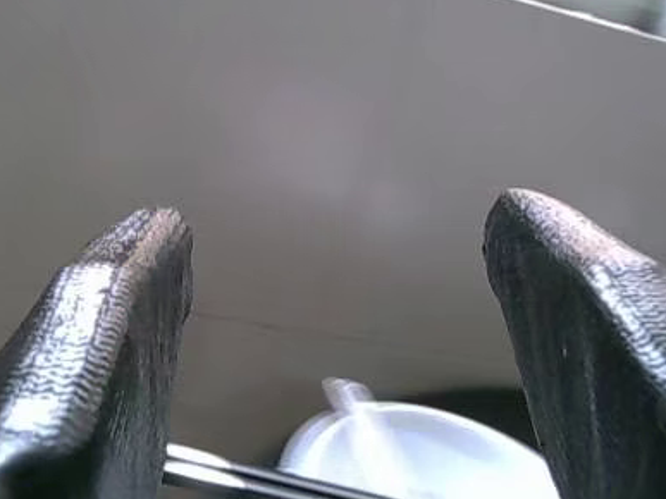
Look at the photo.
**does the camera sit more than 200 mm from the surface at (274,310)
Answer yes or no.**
Yes

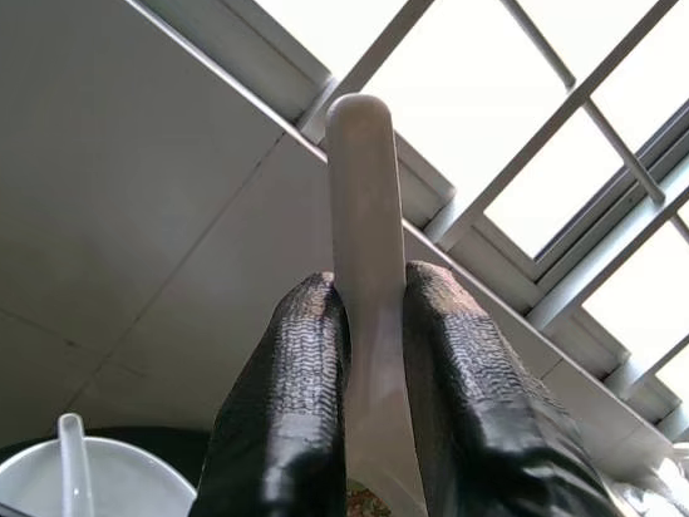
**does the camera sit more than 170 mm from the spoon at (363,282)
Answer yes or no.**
No

